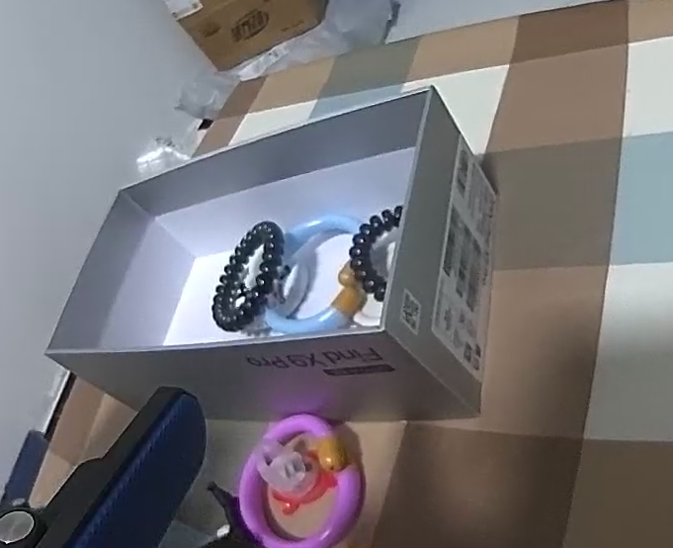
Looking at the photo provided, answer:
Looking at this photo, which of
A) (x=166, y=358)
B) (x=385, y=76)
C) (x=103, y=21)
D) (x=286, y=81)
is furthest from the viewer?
(x=103, y=21)

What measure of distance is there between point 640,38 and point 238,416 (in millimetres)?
247

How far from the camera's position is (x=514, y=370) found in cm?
19.4

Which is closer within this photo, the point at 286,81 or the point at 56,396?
the point at 286,81

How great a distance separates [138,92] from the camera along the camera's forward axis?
1.163 metres

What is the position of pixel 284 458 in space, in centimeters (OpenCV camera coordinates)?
(-2.0, 6.6, 21.3)

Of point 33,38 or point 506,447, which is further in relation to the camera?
point 33,38

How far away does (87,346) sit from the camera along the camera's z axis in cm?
27.1

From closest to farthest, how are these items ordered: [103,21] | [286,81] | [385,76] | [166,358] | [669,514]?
[669,514]
[166,358]
[385,76]
[286,81]
[103,21]

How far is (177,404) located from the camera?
105mm

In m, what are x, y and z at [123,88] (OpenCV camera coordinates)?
(-0.440, -0.354, 1.133)

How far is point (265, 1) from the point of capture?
3.552ft

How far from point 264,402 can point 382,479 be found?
0.052 m

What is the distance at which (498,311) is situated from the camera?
211mm

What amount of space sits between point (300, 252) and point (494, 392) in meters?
0.121

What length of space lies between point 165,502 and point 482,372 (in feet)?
0.430

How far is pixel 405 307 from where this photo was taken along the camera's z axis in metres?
0.163

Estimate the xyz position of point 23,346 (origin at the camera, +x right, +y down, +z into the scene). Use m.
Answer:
(-0.574, 0.139, 0.999)

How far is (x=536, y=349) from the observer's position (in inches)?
7.65

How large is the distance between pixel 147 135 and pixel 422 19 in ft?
2.010

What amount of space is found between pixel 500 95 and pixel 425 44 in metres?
0.083

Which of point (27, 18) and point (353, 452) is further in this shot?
point (27, 18)

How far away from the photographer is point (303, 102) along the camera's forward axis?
1.218 feet
